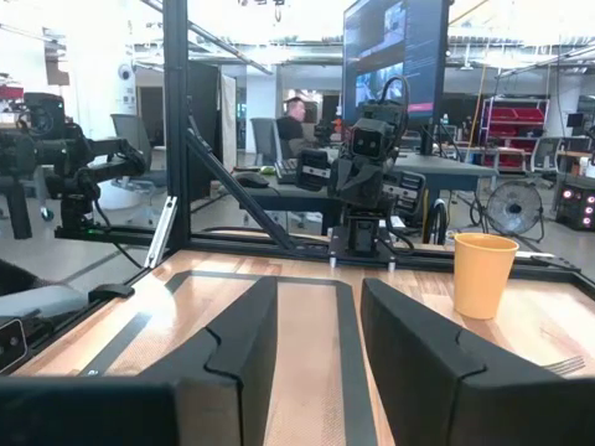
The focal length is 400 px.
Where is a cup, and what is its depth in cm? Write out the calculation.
Pixel: (484, 274)
Endpoints: (485, 320), (486, 233)
Span in the image = sqrt((486 - 485)^2 + (320 - 233)^2) = 87 px
True span: about 12.1 cm
Distance from the camera = focal length * true span / span in the image = 400 * 12.1 / 87 = 55.6 cm
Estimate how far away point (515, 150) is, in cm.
461.4
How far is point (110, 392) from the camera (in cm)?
3.4
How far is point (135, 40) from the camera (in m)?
4.093
